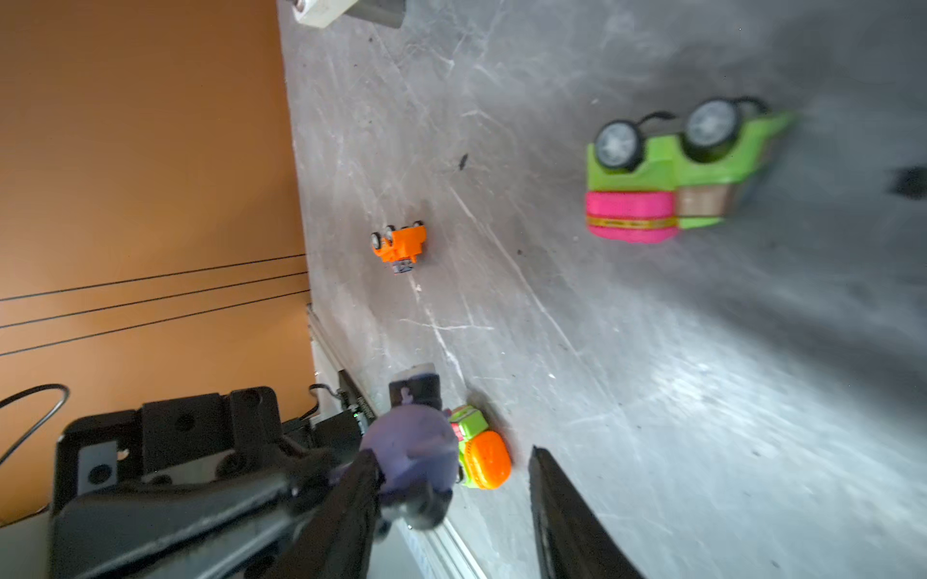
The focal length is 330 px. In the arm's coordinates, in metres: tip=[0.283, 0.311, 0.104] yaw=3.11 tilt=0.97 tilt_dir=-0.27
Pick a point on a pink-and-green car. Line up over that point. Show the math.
Pink-and-green car: pixel (667, 184)
Where the gripper would land: (611, 367)
Gap right in the picture: about 0.021 m
Gap up in the picture: about 0.074 m
Picture right, in the arm's axes = (cos(yaw), sin(yaw)) = (cos(3.11), sin(3.11)) = (-1.000, 0.032)
Picture up, in the arm's axes = (-sin(yaw), cos(yaw)) = (-0.032, -1.000)
Move = gap right * picture right + gap up * picture up = 0.021 * (-1.000, 0.032) + 0.074 * (-0.032, -1.000) = (-0.023, -0.073) m
Goal = tip + move = (0.283, 0.311) + (-0.023, -0.073) = (0.260, 0.238) m
Distance to move = sqrt((-0.023)^2 + (-0.073)^2) = 0.077 m
Lined up to begin with (within 0.02 m)? 0.077 >= 0.02, so no
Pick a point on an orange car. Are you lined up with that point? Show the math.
Orange car: pixel (397, 246)
Where the gripper would land: (611, 367)
Gap right in the picture: about -0.151 m
Gap up in the picture: about 0.033 m
Picture right, in the arm's axes = (cos(yaw), sin(yaw)) = (cos(3.11), sin(3.11)) = (-1.000, 0.032)
Picture up, in the arm's axes = (-sin(yaw), cos(yaw)) = (-0.032, -1.000)
Move = gap right * picture right + gap up * picture up = -0.151 * (-1.000, 0.032) + 0.033 * (-0.032, -1.000) = (0.150, -0.038) m
Goal = tip + move = (0.283, 0.311) + (0.150, -0.038) = (0.433, 0.273) m
Distance to move = sqrt(0.150^2 + (-0.038)^2) = 0.155 m
Lined up (within 0.02 m)? 0.155 >= 0.02, so no
